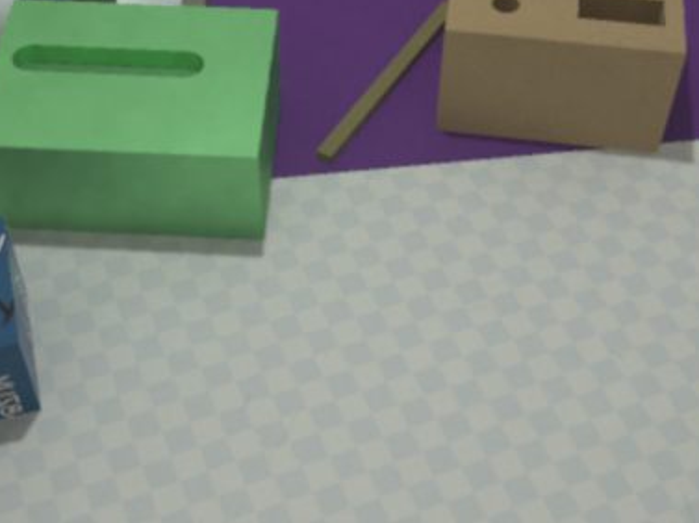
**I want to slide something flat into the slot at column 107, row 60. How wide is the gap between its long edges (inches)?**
0.7

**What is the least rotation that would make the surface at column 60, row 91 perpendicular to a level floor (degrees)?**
90

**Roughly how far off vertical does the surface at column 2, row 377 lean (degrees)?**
0

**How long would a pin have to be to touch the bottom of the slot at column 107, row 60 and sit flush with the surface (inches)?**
0.4

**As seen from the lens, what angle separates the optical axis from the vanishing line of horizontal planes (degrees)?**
52

